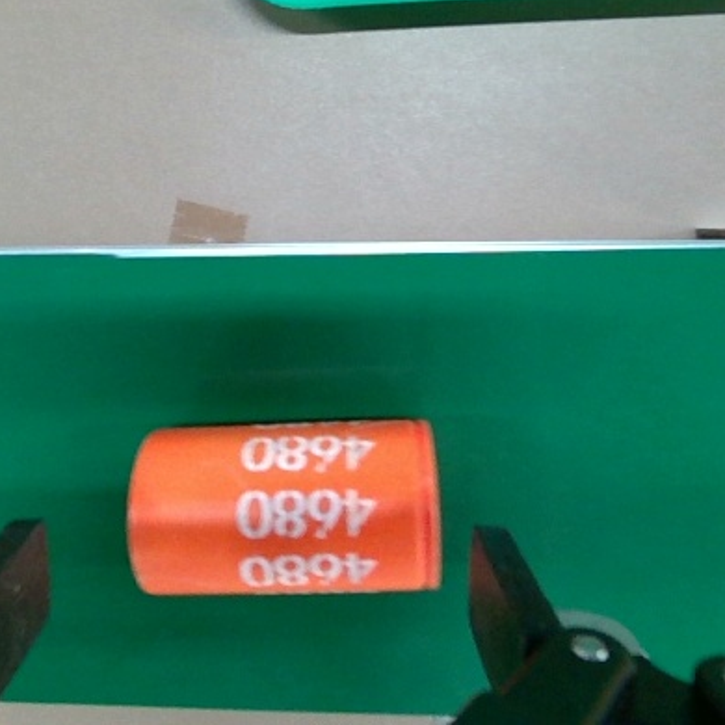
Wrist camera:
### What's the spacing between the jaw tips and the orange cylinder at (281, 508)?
My estimate: 1.4 cm.

